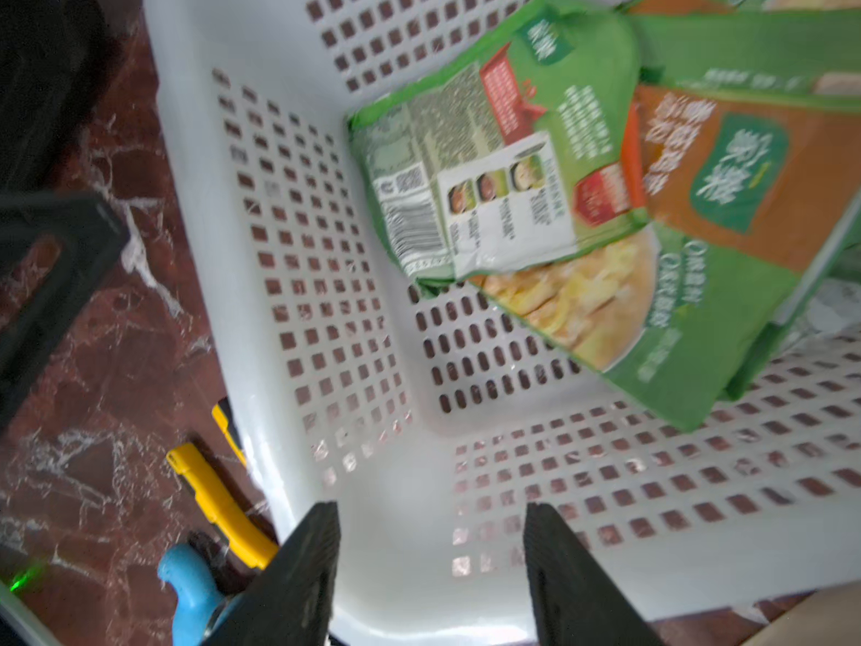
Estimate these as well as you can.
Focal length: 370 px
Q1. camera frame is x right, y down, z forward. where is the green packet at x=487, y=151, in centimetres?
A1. (3.1, -8.0, 19.7)

